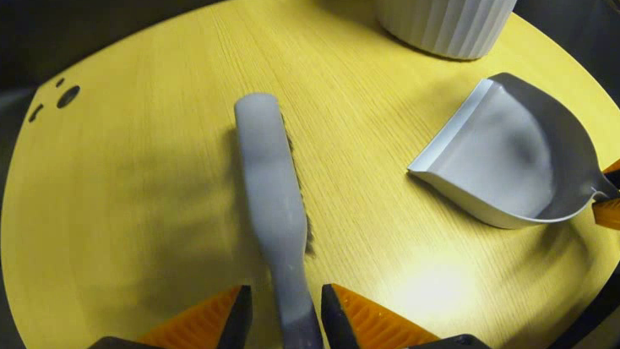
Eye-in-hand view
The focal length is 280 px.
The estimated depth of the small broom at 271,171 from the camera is 15.6 cm.
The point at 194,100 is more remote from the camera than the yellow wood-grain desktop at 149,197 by 5.0 cm.
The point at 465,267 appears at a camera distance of 17.8 cm.
